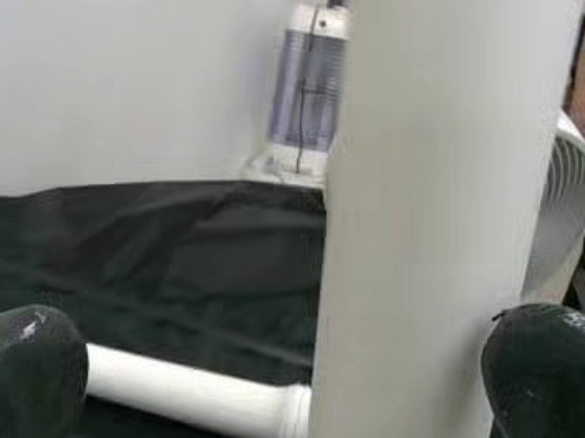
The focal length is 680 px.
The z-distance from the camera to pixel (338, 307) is 0.109 m.
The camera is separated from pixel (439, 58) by 0.098 m.
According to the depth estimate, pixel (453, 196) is 0.101 m from the camera.
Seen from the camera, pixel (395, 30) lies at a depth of 0.100 m.
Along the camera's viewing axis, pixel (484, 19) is 0.096 m out.
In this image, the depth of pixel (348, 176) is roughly 0.107 m.
